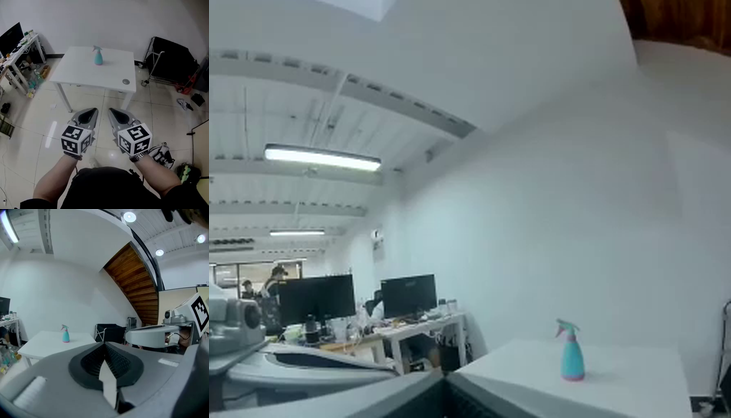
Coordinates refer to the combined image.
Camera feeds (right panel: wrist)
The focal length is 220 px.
Judge whether the surface at 438,262 lies more than 20 feet away from the camera.
a. No
b. Yes
a

Does the spray bottle located at 570,355 appear closer to the camera than the surface at 519,220 in this picture?
a. Yes
b. No
a

the camera and the surface at 476,164 more than 4.4 feet apart?
a. Yes
b. No
a

Work out how far the surface at 331,331 is from the camera's viewpoint.
a. 4.2 feet
b. 7.3 feet
a

